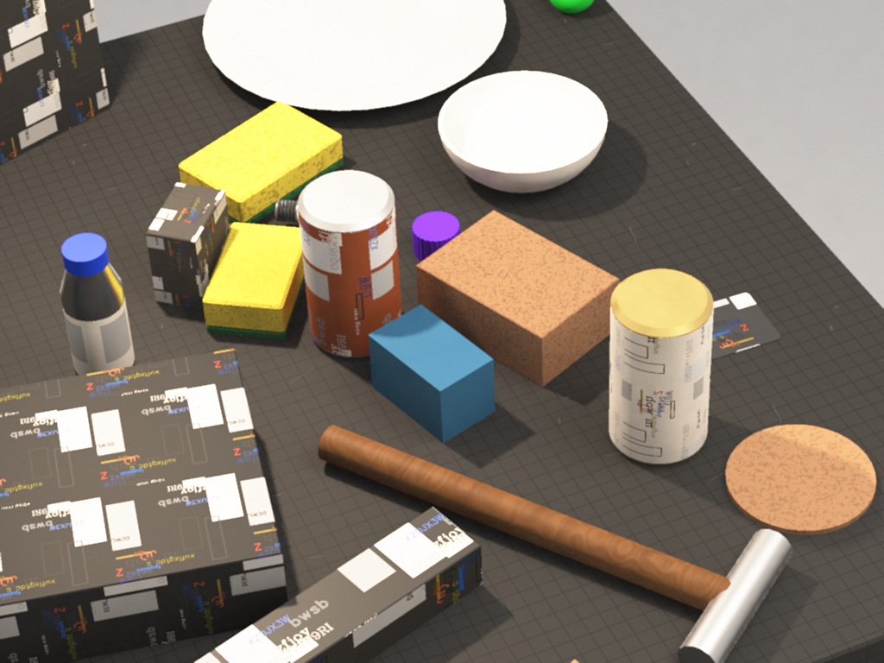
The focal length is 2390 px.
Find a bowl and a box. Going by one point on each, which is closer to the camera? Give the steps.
Bowl: pixel (522, 130), depth ~ 186.4 cm
Box: pixel (518, 296), depth ~ 165.6 cm
Depths: 165.6 < 186.4
Closer to the camera: box
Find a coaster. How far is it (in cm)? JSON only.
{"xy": [800, 479], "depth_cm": 157.3}
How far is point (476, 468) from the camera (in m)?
1.598
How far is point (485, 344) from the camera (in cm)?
167.6
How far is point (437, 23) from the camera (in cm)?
198.2
